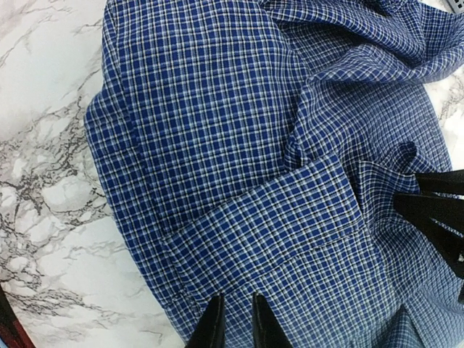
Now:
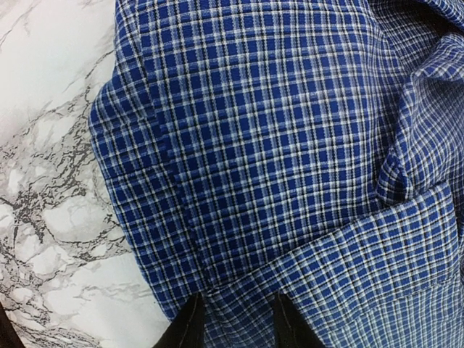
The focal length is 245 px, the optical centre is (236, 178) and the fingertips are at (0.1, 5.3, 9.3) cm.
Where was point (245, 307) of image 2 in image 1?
[190, 250]
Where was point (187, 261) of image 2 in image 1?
[149, 216]
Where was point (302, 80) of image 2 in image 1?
[225, 89]
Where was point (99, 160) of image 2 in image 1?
[91, 145]
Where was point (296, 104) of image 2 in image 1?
[221, 105]
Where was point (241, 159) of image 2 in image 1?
[184, 143]
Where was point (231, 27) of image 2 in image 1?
[177, 57]
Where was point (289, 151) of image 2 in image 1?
[216, 137]
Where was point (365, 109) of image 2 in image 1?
[270, 106]
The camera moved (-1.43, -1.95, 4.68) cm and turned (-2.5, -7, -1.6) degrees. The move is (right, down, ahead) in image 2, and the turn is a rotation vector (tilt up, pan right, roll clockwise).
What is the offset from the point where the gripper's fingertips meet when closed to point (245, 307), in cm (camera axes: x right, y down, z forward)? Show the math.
Same point in image 1: (190, 250)
Lens distortion: too large to triangulate
Depth by eye: about 9.5 cm
Right of the camera: about 0.4 cm
Down from the camera: about 5.5 cm
Offset = (right, down, depth) - fingertips = (0.4, 5.5, 9.5) - (0.1, 5.3, 9.3) = (0.3, 0.2, 0.2) cm
Between the fingers? yes
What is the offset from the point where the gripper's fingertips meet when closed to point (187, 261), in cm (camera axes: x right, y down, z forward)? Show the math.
Same point in image 1: (149, 216)
Lens distortion: small
Without the rotation = (149, 216) rotated by (2.5, 7, 1.6) degrees = (181, 202)
Shift in y = 202 - 261 = -59 px
Pixels from centre = 202 - 178 = 24 px
Depth = (focal length * move down - pixels from centre * move ahead) / shift = (245 * (-1.95) - 24 * 4.68) / (-59) = (-477.75 - 112.32) / (-59) = -590.07 / (-59) = 10.0 cm
Right of the camera: about -2.1 cm
Down from the camera: about 3.5 cm
Offset = (right, down, depth) - fingertips = (-2.1, 3.5, 10.0) - (0.1, 5.3, 9.3) = (-2.2, -1.8, 0.7) cm
Between the fingers? maybe
